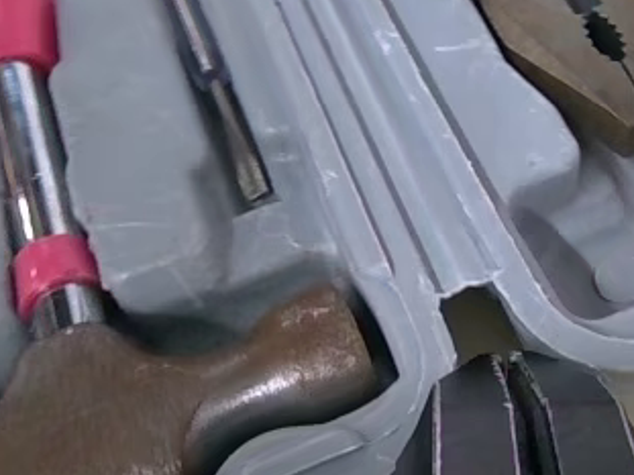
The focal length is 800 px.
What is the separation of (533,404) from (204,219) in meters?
0.06

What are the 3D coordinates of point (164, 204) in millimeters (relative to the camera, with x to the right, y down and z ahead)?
(-22, -4, 121)

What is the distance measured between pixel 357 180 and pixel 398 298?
2.0 centimetres

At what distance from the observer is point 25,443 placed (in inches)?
4.08

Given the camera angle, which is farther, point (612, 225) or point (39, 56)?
point (39, 56)

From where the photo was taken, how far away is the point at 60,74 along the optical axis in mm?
138

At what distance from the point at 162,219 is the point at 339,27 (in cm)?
4.0

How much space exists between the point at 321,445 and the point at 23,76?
0.274 ft

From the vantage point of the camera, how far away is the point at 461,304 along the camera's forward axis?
106 mm

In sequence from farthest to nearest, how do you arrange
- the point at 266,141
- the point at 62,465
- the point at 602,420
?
the point at 266,141, the point at 62,465, the point at 602,420

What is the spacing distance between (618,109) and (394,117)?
33 millimetres

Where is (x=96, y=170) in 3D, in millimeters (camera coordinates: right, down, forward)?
(-32, -10, 126)

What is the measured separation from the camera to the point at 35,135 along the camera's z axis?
0.438 feet

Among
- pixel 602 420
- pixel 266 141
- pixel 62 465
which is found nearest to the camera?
pixel 602 420

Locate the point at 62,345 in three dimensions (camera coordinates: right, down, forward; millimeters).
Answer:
(-34, 15, 111)

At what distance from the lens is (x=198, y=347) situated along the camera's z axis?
12.2 centimetres

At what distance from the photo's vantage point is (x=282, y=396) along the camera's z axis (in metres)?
0.10

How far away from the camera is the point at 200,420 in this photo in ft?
0.33

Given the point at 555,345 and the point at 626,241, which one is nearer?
the point at 555,345

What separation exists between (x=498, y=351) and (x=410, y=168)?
2.9cm

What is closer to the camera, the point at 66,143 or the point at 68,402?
the point at 68,402

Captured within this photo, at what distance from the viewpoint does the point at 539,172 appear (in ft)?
0.37

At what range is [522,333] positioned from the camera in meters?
0.10
